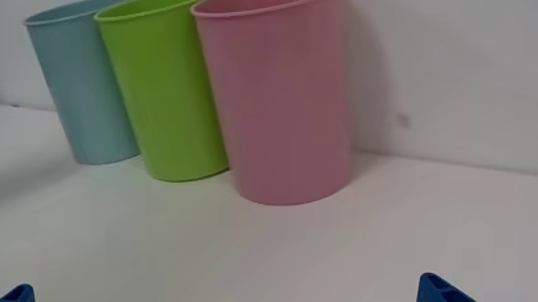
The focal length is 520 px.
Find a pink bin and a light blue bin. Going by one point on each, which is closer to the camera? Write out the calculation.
Pink bin: at (276, 73), depth ≈ 48.5 cm
Light blue bin: at (73, 58), depth ≈ 67.3 cm
Comparison: 48.5 < 67.3
Answer: pink bin
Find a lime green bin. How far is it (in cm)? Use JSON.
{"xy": [157, 56], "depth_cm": 58.5}
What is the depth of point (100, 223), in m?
0.60
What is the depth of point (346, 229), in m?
0.50
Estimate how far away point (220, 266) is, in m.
0.48
